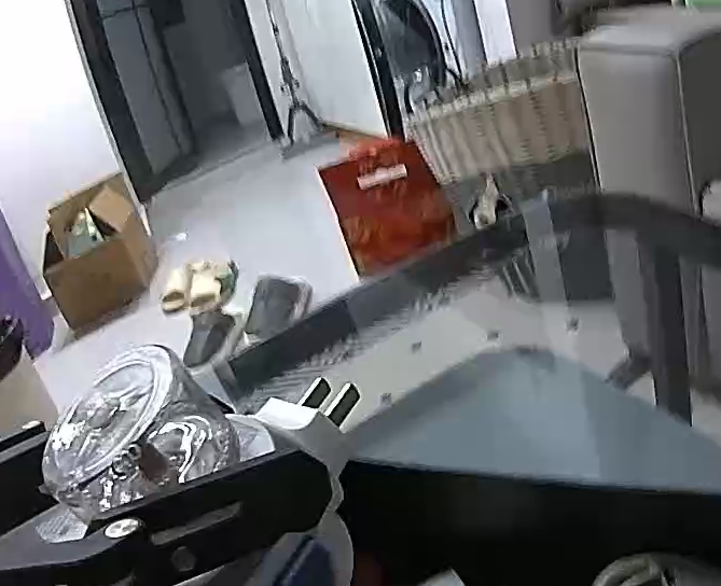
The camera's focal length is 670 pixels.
Checking: how far is the spot at pixel [268, 220] from the spot at pixel [562, 117], in m? Answer in a sentence.
I get 1.386m.
Give me the depth of the spot at pixel [151, 184]. (Unit: m) Tell me briefly.
Somewhere near 3.052m.
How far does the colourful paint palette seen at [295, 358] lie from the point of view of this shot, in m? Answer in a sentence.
I can't spot any colourful paint palette.
Can you see the washing machine?
yes
